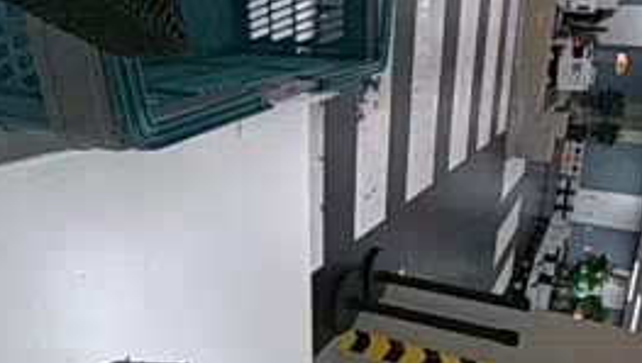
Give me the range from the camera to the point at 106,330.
0.45m.
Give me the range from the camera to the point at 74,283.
0.42m.
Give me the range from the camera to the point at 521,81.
6.38m.
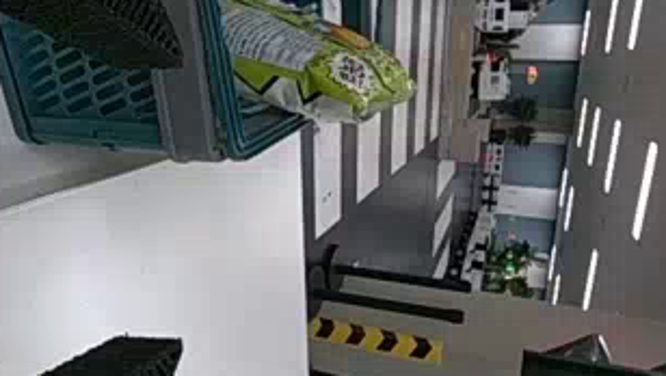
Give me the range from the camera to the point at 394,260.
4.80m.
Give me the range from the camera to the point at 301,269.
0.76m.
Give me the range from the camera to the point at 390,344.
2.57m.
